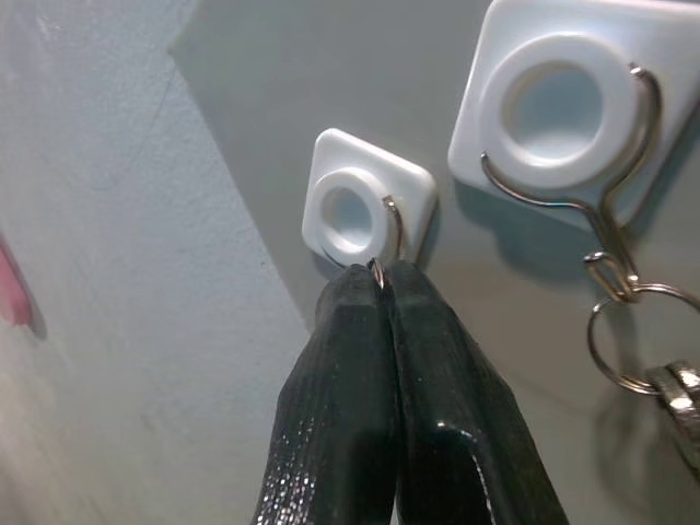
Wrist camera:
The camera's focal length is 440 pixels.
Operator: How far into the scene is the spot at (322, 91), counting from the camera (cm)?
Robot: approximately 12.2 centimetres
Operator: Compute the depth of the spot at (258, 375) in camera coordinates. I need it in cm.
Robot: approximately 20.7 centimetres
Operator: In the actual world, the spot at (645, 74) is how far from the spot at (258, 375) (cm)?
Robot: approximately 18.3 centimetres
